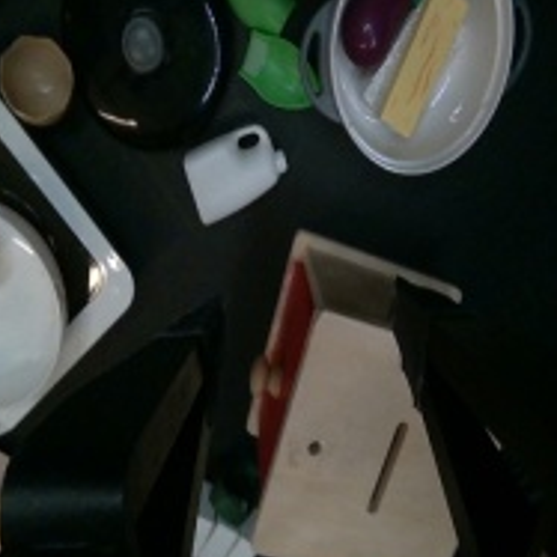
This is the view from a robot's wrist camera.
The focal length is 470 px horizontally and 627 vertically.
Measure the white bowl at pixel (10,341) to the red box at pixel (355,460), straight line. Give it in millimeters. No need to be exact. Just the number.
236
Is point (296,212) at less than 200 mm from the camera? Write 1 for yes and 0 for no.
0
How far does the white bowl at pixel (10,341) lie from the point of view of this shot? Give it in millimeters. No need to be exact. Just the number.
315
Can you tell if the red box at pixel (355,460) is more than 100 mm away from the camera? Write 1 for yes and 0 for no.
1
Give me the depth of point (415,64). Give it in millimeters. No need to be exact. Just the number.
303
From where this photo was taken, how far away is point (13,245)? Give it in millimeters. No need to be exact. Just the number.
285
